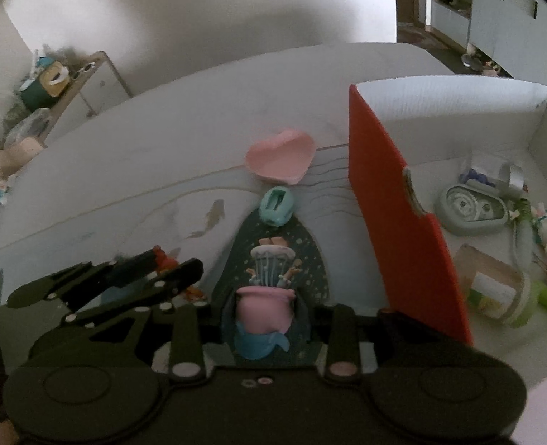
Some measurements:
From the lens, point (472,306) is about 0.14 m away.
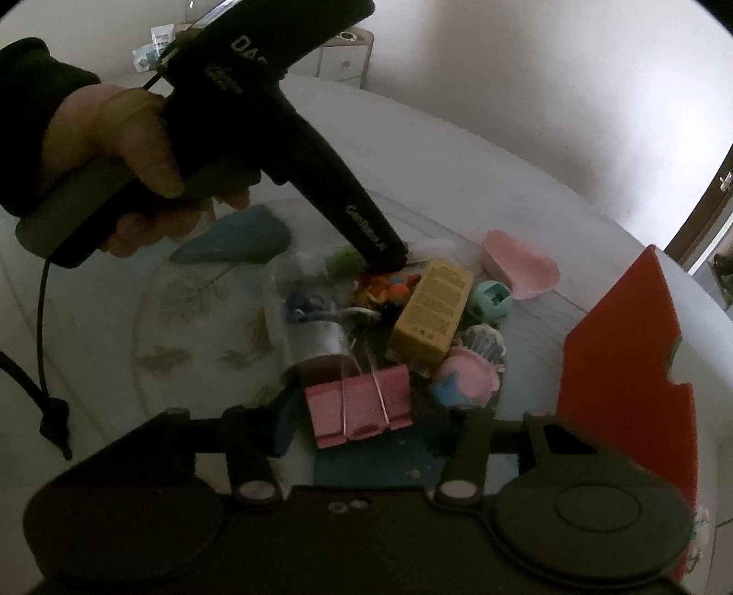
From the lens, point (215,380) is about 0.16 m away.
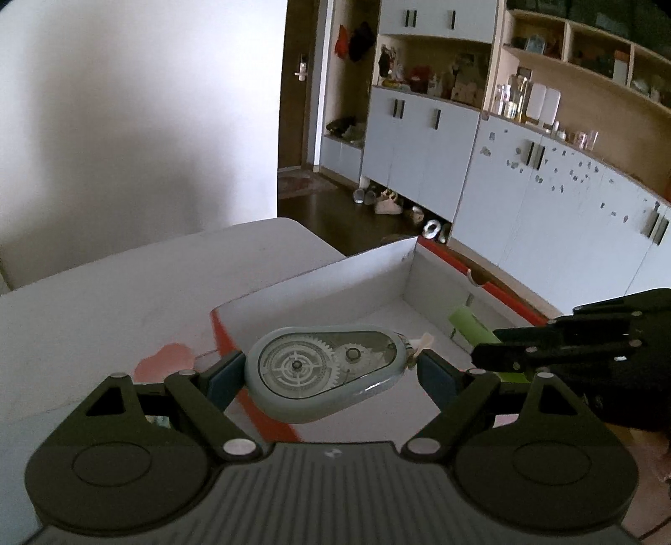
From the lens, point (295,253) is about 0.54 m away.
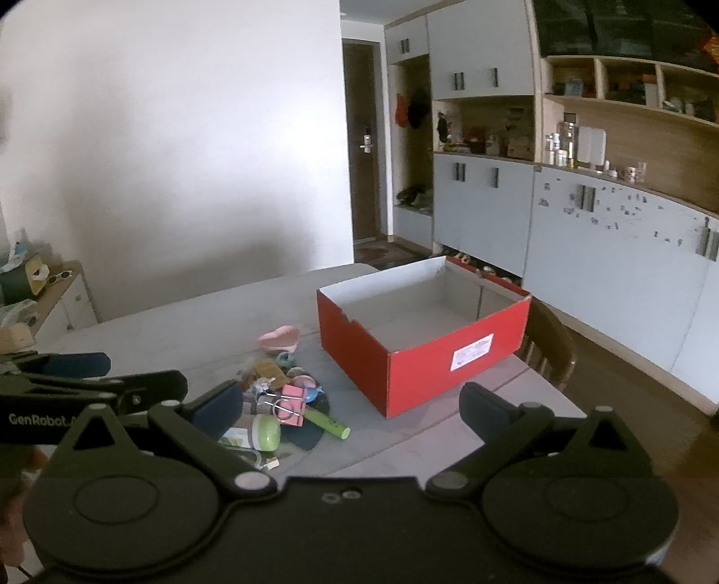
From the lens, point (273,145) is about 1.17 m away.
